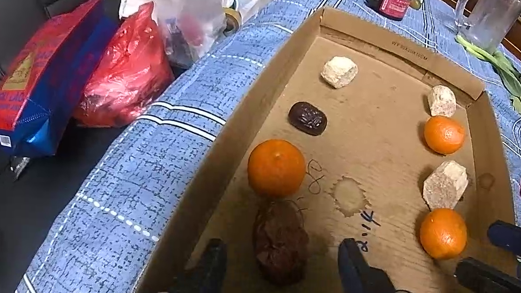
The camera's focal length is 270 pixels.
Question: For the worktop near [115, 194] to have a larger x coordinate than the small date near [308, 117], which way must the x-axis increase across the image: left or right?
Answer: left

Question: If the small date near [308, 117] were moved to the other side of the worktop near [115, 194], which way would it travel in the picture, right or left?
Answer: left

